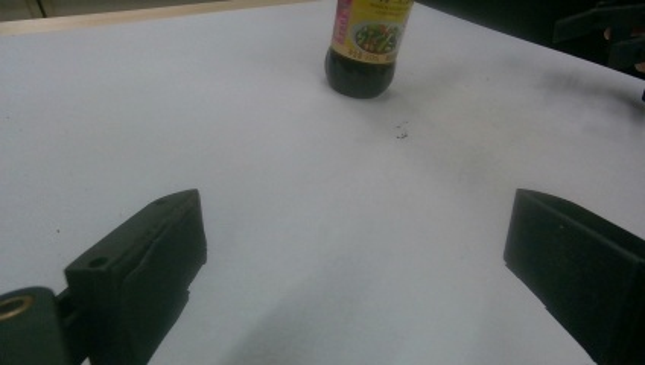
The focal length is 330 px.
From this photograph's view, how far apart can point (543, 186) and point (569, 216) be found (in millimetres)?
208

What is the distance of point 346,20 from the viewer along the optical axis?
0.864 ft

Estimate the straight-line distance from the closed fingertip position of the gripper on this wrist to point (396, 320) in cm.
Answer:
7.2

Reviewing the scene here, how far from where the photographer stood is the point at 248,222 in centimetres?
17.8

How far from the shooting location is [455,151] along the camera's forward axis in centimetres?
26.4

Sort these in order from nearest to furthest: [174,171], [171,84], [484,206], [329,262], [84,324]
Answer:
[84,324], [329,262], [174,171], [484,206], [171,84]

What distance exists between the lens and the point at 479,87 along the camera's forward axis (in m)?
0.369

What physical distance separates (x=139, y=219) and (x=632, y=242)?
10.1cm

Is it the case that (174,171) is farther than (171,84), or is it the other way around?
(171,84)

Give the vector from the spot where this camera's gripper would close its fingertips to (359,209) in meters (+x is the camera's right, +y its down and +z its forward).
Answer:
(0.013, 0.010, 0.086)

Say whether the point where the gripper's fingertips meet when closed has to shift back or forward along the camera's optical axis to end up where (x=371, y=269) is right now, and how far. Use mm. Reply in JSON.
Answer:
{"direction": "forward", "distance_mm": 56}

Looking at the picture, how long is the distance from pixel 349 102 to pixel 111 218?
8.08 inches

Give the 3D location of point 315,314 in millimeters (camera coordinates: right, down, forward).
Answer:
(-2, 59, 146)

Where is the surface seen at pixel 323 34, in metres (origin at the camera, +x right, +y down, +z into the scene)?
(0.003, -0.188, 0.417)

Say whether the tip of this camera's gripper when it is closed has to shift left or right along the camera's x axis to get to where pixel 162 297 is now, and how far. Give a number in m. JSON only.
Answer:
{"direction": "left", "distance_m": 0.044}

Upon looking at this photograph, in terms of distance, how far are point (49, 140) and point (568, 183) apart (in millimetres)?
365

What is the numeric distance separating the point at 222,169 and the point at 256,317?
9.8 cm

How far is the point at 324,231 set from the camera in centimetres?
18.2

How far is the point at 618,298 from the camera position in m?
0.061

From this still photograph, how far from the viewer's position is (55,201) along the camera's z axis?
169 millimetres

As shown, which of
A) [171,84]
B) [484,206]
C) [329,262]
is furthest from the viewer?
[171,84]

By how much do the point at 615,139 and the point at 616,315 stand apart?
36.7cm

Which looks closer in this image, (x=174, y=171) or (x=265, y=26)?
(x=174, y=171)

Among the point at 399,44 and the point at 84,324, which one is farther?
the point at 399,44

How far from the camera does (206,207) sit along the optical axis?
0.181 metres

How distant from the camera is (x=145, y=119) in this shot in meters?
0.232

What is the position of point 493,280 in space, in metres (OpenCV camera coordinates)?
(0.092, 0.053, 0.175)
